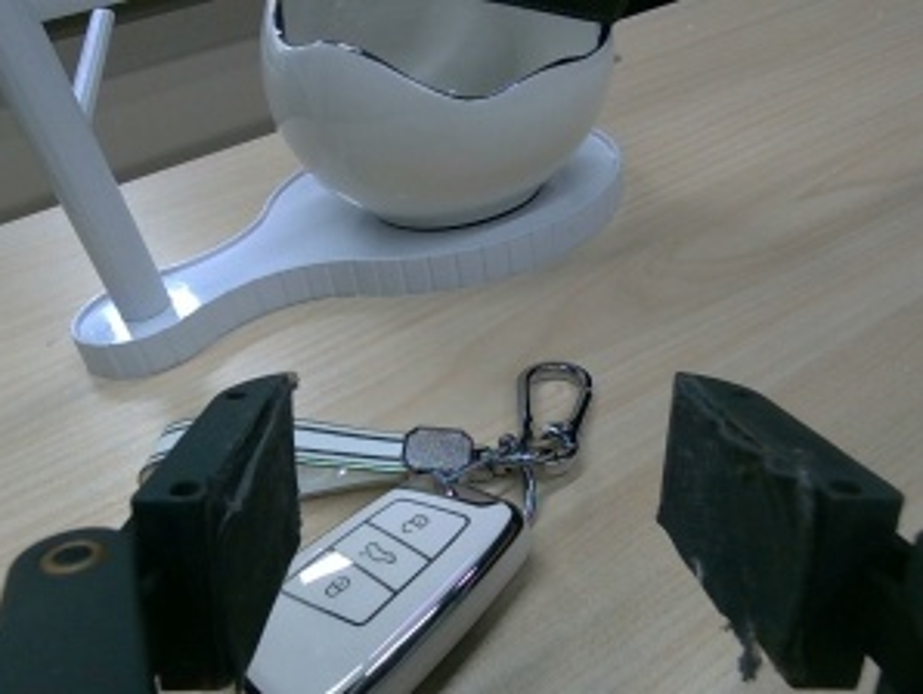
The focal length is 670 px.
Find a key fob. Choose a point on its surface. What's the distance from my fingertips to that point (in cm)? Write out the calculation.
Where the fingertips would meet: pixel (484, 416), depth ~ 11.4 cm
Key fob: pixel (398, 580), depth ~ 13.8 cm
Forward = object depth - fingertip depth = 13.8 - 11.4 = 2.4 cm
Right of the fingertips ~ -1.6 cm
Down from the fingertips ~ 3.5 cm
Straight-line distance = sqrt(forward**2 + right**2 + down**2) = sqrt(2.4**2 + (-1.6)**2 + 3.5**2) = 4.5 cm
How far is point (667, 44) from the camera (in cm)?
49.8
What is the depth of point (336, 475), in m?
0.174
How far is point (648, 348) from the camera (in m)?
0.211
